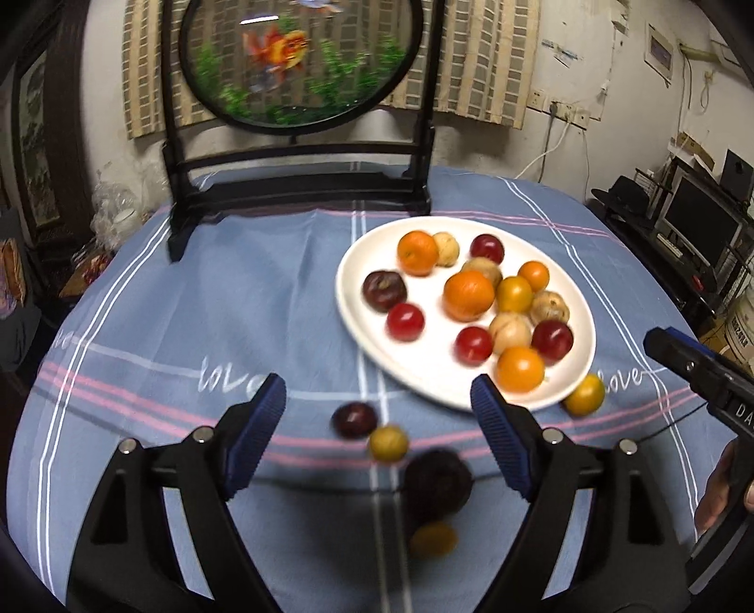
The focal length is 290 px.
Query: Let's figure out how wide the small glossy red tomato at pixel column 404, row 318 is. In inches, please.
Result: 1.2 in.
Query: Can you measure the small glossy red tomato at pixel column 404, row 318 to the white plate at pixel column 425, row 365 in inches?
Result: 1.6 in.
